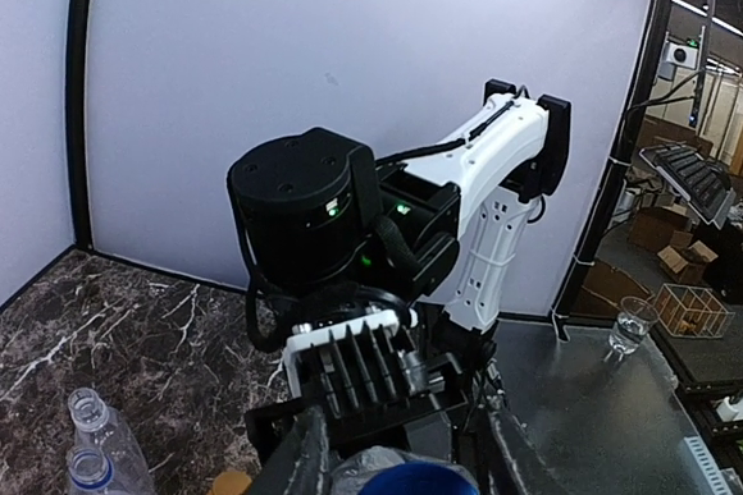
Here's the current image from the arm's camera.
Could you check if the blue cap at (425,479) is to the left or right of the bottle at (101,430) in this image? right
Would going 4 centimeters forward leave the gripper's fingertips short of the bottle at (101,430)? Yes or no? yes
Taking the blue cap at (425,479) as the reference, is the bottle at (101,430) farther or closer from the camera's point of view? farther
